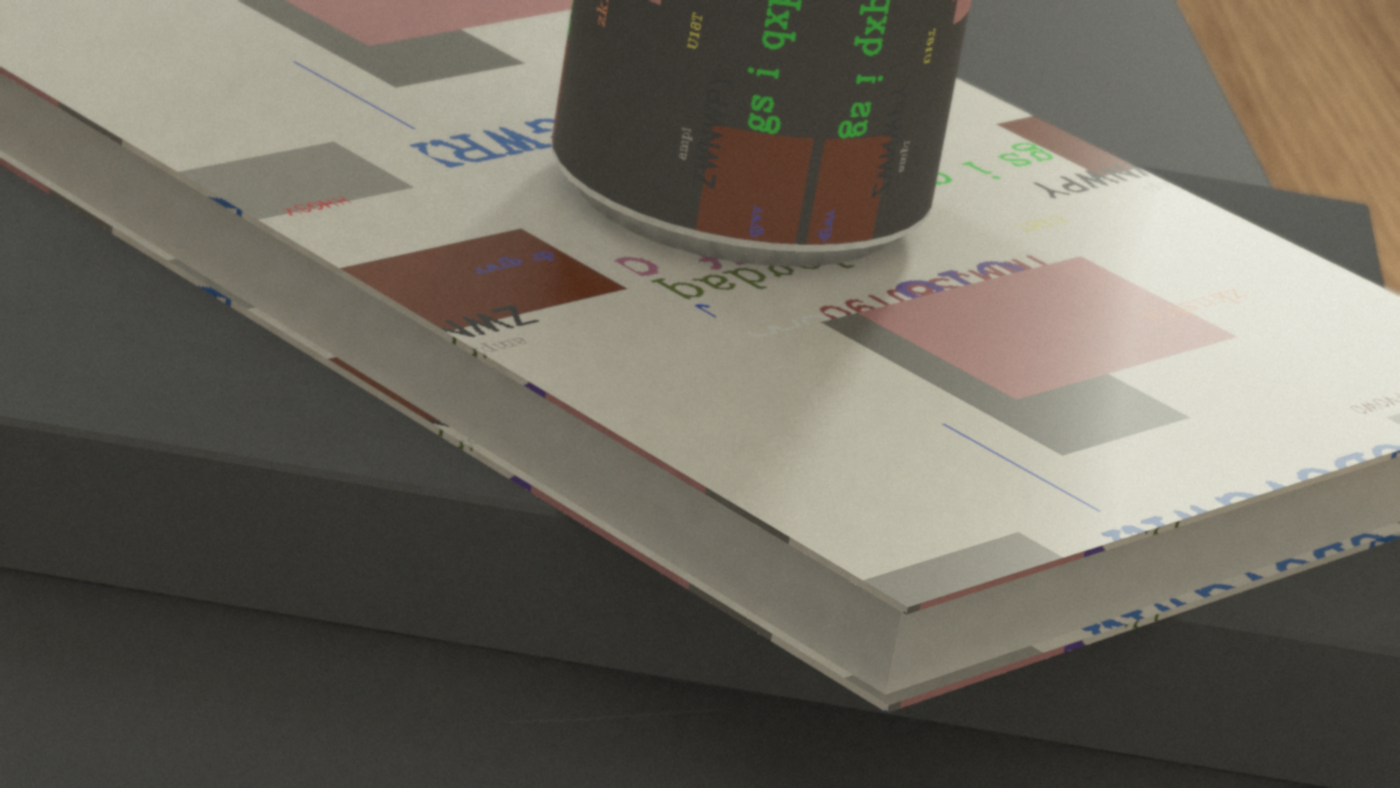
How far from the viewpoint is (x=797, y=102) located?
59.7cm

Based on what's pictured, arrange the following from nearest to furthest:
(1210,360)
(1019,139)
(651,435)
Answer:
(651,435)
(1210,360)
(1019,139)

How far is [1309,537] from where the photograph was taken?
58.5cm

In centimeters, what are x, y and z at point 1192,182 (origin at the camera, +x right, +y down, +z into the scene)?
(7.6, -3.3, 70.4)

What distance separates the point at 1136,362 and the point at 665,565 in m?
0.081

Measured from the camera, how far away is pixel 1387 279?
2.467 m

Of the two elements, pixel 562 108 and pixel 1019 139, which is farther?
pixel 1019 139

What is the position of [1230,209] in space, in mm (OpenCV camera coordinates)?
(81, -28, 696)

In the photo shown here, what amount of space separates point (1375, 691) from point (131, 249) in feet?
0.582

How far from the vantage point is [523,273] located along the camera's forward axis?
59.6 centimetres

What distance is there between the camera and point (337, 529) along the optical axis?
569 mm

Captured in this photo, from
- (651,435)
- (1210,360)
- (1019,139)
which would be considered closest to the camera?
(651,435)

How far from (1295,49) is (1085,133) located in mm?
2039

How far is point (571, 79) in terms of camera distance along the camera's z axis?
2.019 feet

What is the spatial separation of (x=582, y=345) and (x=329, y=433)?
0.111 ft

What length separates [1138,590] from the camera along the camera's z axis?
1.845ft

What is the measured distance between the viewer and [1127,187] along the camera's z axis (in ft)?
2.161

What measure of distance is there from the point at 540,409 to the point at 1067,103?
0.243m

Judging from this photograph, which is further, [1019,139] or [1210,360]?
[1019,139]

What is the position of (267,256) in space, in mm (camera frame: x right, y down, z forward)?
(-57, -18, 601)

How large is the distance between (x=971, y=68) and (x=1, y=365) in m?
0.263

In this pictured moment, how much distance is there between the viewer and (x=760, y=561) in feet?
1.786
